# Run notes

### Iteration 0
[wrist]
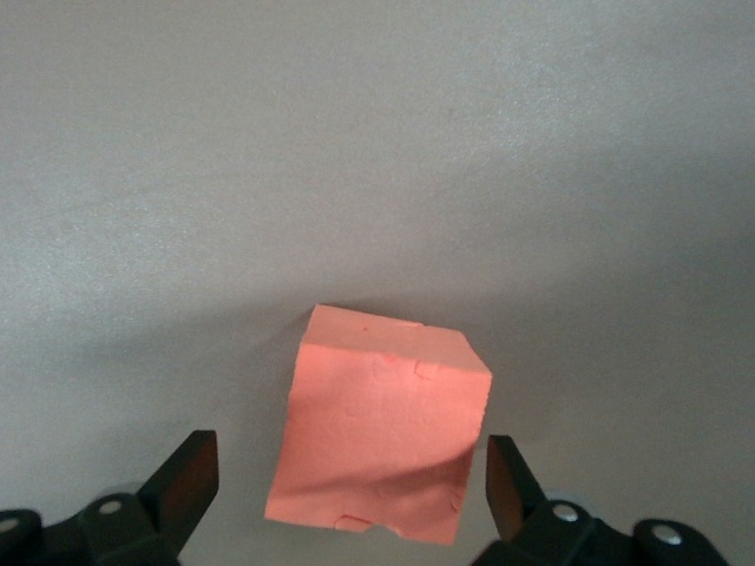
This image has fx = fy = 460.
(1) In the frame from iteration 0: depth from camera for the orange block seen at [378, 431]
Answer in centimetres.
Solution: 13.7

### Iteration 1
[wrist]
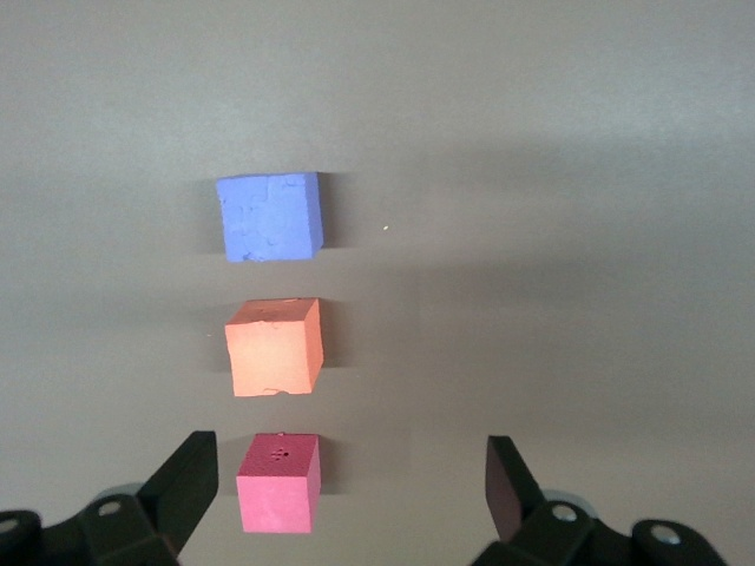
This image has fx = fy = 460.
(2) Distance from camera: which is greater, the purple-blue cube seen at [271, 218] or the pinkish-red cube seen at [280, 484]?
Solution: pinkish-red cube
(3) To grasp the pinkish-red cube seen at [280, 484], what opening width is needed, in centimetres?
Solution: 7.5

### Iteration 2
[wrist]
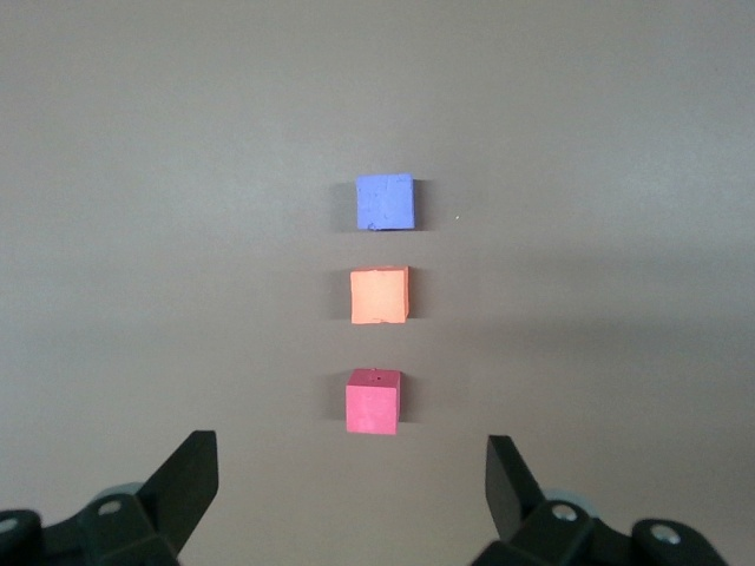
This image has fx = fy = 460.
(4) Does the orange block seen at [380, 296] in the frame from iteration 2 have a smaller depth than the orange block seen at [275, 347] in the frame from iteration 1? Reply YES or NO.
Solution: NO.
